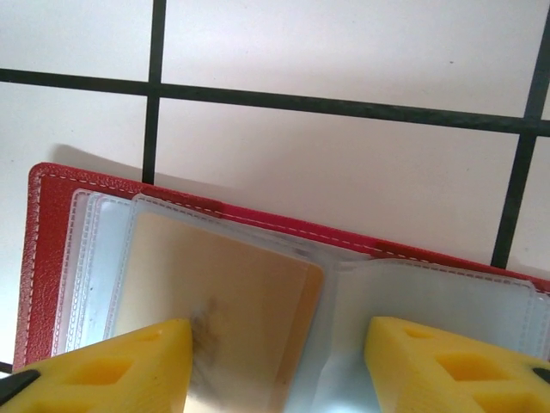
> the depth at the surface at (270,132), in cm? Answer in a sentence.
From the viewpoint of this photo, the surface at (270,132) is 9 centimetres away.
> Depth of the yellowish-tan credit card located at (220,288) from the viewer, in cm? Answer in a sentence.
The yellowish-tan credit card located at (220,288) has a depth from the camera of 9 centimetres.
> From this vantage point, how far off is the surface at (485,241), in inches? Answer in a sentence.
Measured from the camera, the surface at (485,241) is 3 inches away.
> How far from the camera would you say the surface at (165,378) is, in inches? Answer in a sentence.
The z-distance from the camera to the surface at (165,378) is 3 inches.
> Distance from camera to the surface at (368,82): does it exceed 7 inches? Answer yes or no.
No
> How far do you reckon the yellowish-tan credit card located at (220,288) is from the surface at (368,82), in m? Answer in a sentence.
Going straight from the yellowish-tan credit card located at (220,288) to the surface at (368,82) covers 0.07 metres.
